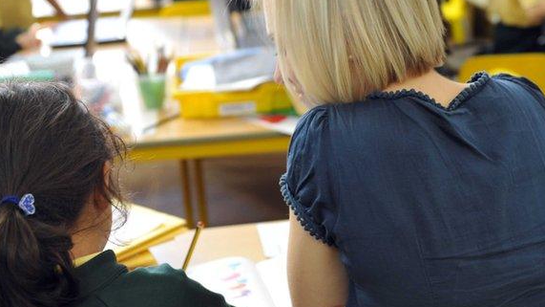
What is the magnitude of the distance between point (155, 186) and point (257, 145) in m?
1.64

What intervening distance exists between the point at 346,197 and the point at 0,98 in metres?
0.45

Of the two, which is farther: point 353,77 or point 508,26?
point 508,26

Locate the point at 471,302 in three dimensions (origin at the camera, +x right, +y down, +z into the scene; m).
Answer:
(0.24, 0.18, 1.11)

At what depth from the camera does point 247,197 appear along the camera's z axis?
12.7 feet

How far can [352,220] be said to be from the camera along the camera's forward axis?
1.14 metres

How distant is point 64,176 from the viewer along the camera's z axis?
3.69 feet

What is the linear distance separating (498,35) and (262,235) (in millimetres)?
2451

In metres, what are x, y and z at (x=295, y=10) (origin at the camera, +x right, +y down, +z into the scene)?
(0.03, -0.18, 1.18)

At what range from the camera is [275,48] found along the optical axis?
1.27 metres

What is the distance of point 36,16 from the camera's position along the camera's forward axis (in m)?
4.00

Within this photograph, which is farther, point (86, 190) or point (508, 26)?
point (508, 26)

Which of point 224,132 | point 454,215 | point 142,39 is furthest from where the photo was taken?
point 142,39

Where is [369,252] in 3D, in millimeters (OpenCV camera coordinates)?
(121, 124, 1140)

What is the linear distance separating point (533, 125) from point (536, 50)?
274 centimetres

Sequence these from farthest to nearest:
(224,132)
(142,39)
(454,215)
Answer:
(142,39)
(224,132)
(454,215)

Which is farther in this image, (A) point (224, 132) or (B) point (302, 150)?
(A) point (224, 132)

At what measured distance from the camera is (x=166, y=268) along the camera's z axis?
1.22 meters

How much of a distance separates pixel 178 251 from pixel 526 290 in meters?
0.82

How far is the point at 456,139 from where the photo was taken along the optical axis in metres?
1.13

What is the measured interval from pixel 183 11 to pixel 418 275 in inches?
122

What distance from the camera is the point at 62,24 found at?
154 inches

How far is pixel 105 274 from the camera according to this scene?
117cm
